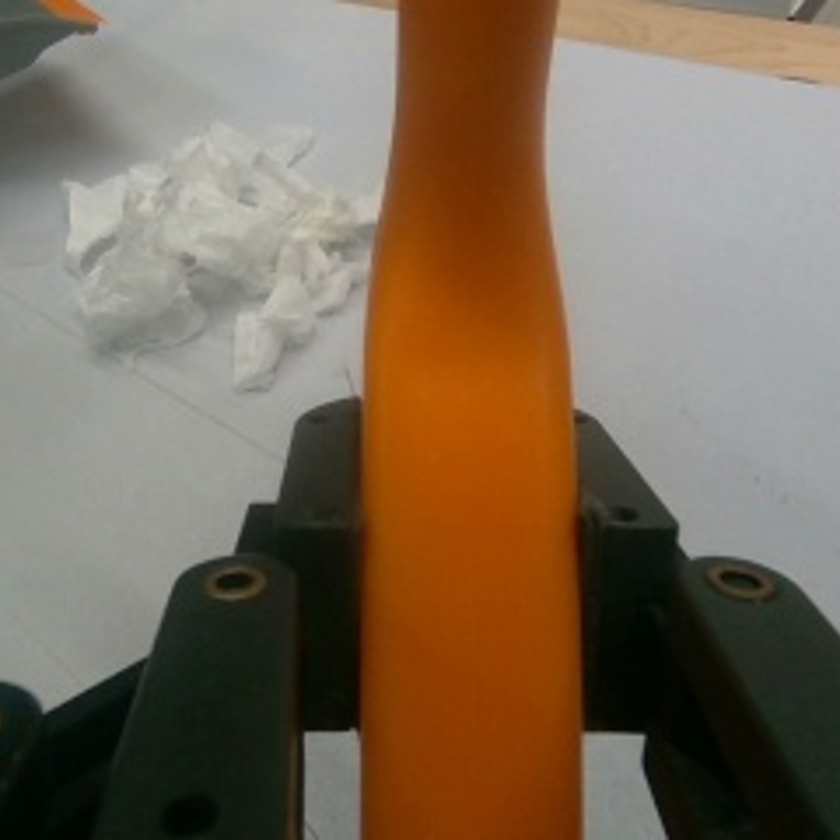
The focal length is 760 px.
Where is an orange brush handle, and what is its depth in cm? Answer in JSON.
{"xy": [470, 701], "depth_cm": 7.3}
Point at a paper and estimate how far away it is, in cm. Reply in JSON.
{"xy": [211, 215], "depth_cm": 30.4}
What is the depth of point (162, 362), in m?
0.303
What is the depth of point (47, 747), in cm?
6.1
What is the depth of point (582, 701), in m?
0.077
